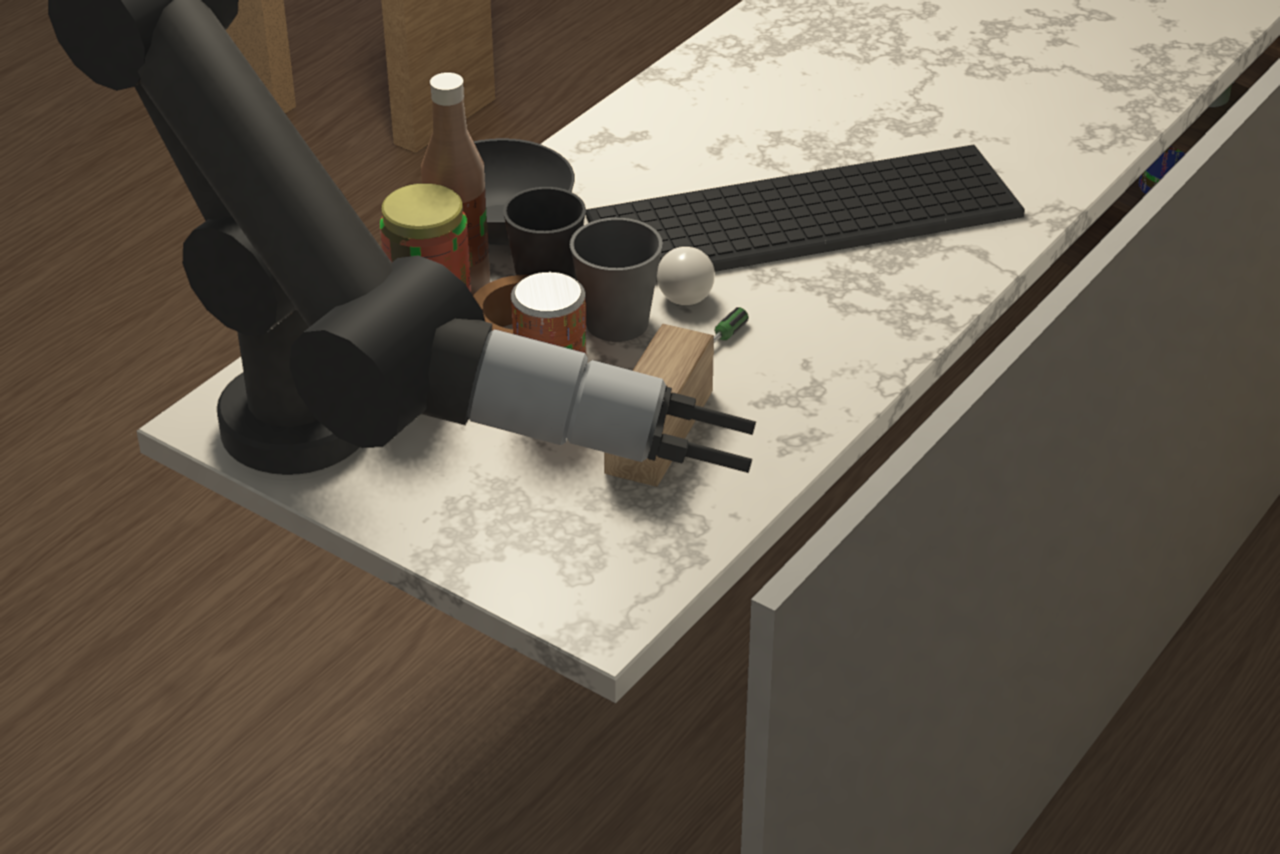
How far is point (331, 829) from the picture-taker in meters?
2.429

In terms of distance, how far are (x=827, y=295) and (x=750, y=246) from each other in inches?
3.82

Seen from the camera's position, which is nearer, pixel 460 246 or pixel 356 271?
pixel 356 271

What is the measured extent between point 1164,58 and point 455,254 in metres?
0.952

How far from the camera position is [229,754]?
2.515 meters

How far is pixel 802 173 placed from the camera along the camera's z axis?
230.4cm

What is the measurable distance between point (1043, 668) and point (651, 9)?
1.960 metres

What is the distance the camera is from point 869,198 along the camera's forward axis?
2.261 m

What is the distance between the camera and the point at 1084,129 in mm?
2397

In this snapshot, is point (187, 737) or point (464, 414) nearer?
point (464, 414)

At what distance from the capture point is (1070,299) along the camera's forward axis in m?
1.865

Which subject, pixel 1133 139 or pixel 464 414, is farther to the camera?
pixel 1133 139

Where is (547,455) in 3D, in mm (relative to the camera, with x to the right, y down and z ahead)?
(-83, 26, 1970)

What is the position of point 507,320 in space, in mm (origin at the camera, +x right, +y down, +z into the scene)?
(-128, -103, 2117)

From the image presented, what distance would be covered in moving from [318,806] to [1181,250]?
44.17 inches

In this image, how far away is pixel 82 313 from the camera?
10.424 ft

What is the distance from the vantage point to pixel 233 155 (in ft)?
5.567
